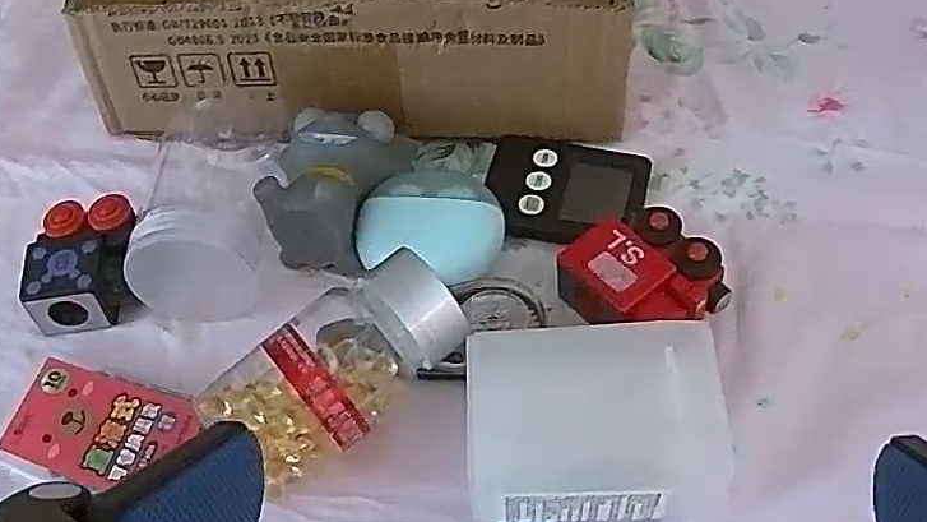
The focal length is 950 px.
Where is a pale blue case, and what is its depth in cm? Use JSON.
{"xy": [432, 223], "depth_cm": 36.7}
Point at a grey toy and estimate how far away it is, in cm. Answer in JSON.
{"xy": [330, 192], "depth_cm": 35.4}
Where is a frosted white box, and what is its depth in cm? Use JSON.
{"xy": [598, 428], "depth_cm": 29.9}
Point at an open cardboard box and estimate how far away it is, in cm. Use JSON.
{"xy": [362, 70], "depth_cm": 39.7}
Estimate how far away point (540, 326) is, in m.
0.357
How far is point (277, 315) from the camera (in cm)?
36.2
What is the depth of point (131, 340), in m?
0.349
